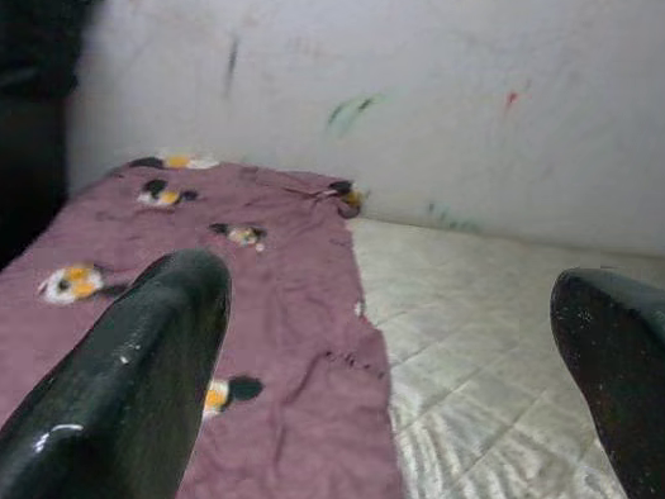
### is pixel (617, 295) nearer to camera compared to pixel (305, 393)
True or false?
True.

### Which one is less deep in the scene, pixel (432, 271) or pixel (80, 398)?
Pixel (80, 398).

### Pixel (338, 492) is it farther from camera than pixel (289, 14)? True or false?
False.

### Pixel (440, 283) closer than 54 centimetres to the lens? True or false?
False.

